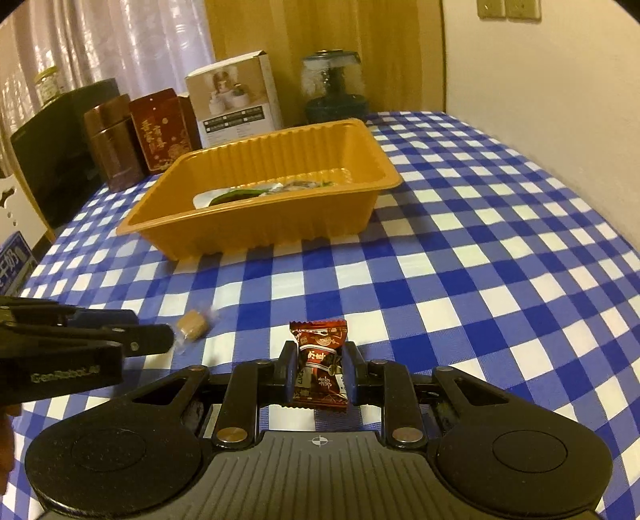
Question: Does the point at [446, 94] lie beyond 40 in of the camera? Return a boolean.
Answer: False

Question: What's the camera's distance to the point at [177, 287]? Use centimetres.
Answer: 27.2 cm.

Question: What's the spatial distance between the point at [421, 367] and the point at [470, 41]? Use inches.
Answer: 24.8 in.

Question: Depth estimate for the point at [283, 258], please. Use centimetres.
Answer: 27.8 cm.

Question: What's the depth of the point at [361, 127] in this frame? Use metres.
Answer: 0.348 m.

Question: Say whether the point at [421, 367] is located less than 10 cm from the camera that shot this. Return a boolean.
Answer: False

